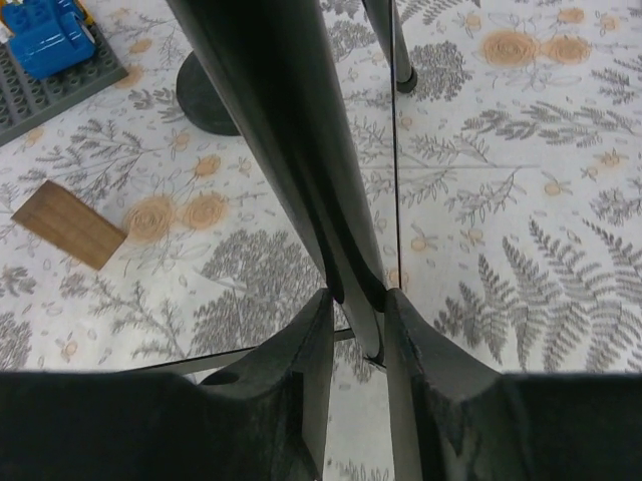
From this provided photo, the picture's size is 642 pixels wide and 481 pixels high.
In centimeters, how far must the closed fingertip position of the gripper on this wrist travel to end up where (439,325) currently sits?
9.9

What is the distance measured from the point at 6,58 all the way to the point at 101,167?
0.188m

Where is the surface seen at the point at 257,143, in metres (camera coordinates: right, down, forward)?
(-0.010, -0.016, 0.074)

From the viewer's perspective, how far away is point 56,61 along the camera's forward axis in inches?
14.81

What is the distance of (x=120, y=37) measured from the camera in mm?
427

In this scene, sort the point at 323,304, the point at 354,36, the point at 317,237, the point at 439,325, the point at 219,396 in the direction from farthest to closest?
the point at 354,36
the point at 439,325
the point at 323,304
the point at 317,237
the point at 219,396

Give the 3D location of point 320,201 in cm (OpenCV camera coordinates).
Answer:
(0.0, -0.7, 8.5)

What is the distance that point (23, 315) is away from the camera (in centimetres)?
29.6

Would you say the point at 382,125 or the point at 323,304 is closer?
the point at 323,304

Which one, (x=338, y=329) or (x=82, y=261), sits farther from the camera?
(x=82, y=261)

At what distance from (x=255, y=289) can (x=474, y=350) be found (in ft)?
0.430

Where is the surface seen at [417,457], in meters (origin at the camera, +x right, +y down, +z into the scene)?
(0.014, 0.031, 0.060)

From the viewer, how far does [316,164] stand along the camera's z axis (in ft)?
0.252

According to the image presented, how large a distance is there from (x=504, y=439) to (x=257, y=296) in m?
0.236

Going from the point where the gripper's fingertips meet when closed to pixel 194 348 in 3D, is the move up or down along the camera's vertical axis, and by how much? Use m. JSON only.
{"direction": "down", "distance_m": 0.042}

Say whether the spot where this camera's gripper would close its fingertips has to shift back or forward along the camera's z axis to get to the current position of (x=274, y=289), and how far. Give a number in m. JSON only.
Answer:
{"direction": "forward", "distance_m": 0.114}

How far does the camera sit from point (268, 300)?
0.853 ft

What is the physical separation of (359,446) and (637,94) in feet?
0.921

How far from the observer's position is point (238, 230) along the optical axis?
0.289 m

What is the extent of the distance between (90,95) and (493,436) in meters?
0.438

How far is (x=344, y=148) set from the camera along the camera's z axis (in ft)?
0.261

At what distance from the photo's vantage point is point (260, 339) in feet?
0.819

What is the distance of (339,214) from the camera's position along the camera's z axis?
0.295ft

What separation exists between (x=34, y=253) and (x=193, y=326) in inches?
5.63

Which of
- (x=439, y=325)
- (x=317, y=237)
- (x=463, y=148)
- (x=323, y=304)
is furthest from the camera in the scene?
(x=463, y=148)

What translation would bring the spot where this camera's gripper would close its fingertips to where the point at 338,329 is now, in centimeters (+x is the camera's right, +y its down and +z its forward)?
(-0.3, 2.9, 9.2)

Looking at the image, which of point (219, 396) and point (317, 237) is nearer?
point (219, 396)
